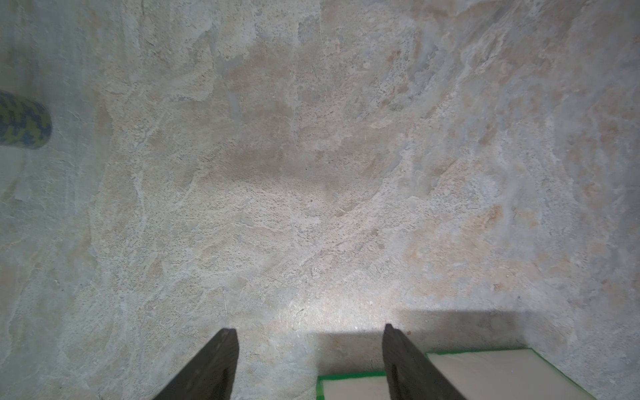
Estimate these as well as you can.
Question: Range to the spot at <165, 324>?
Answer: Around 0.206 m.

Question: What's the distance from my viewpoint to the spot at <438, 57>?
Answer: 0.176 m or so.

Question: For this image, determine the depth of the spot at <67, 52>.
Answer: 0.181 m from the camera.

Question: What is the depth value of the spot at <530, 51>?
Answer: About 0.174 m from the camera.

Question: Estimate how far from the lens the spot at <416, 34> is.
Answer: The spot at <416, 34> sits about 0.175 m away.

